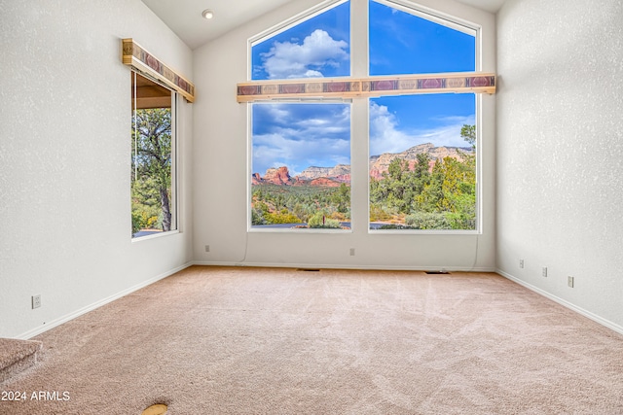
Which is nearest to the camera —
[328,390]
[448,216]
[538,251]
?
[328,390]

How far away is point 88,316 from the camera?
2.95 m

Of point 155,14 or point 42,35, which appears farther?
point 155,14

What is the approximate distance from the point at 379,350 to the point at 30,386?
2.11 m

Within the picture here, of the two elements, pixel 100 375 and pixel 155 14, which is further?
pixel 155 14

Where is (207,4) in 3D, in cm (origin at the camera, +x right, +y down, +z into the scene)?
(-141, -277, 441)

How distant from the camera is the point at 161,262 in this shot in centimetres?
434

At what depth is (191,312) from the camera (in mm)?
3051

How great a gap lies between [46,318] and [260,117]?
3.76 m

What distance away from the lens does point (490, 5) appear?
463 centimetres

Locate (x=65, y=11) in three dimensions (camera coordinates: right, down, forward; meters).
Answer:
(-2.14, -1.72, 2.82)

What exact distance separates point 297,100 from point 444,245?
125 inches

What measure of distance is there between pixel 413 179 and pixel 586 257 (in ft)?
8.00

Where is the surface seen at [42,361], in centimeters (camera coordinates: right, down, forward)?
(-176, 100, 211)

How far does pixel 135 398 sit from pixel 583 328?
3328 mm

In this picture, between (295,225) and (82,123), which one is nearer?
(82,123)

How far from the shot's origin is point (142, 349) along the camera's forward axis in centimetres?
229

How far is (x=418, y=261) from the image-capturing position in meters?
4.88

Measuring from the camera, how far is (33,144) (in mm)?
2523

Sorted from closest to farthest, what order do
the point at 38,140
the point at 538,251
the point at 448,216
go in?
the point at 38,140, the point at 538,251, the point at 448,216

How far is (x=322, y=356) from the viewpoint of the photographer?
219 cm

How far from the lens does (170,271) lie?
4570 mm

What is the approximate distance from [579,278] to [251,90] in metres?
4.70
